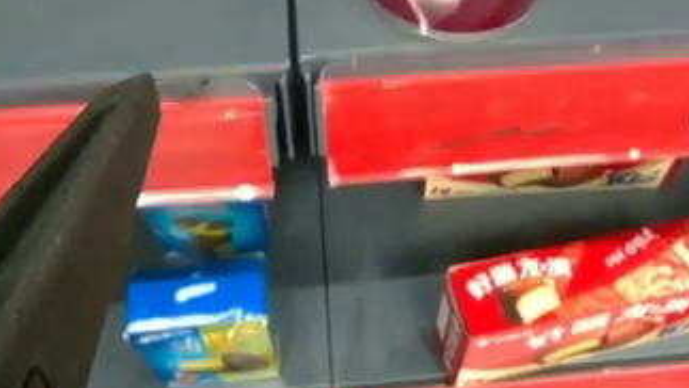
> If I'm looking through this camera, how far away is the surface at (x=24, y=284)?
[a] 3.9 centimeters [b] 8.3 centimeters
[b] 8.3 centimeters
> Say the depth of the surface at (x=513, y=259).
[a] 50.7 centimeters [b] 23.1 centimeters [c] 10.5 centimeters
[a] 50.7 centimeters
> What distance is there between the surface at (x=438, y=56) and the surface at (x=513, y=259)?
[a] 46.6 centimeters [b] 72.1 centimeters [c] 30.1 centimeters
[c] 30.1 centimeters
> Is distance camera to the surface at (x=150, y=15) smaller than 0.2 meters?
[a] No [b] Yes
[a] No
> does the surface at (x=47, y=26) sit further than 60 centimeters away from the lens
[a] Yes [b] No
[b] No
